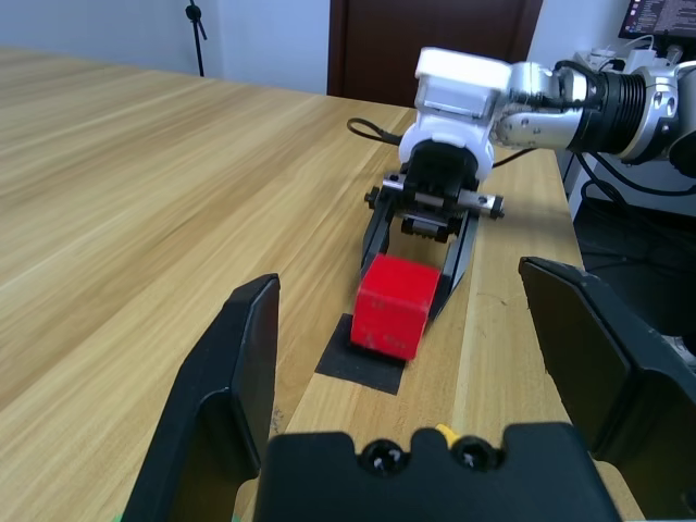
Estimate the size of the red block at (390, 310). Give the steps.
Real span ≈ 5.8 cm
Endpoints: (379, 351), (405, 260)
Span in the image = √((405 − 379)² + (351 − 260)²) = 95 px
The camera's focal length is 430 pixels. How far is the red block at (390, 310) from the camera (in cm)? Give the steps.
Distance from the camera = focal length × real span ÷ span in the image = 430 × 5.8 ÷ 95 = 26.3 cm
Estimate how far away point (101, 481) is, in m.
0.188
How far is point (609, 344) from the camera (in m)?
0.081
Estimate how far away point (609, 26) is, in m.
1.526
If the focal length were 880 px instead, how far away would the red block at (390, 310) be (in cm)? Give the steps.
Distance from the camera = focal length × real span ÷ span in the image = 880 × 5.8 ÷ 95 = 53.7 cm
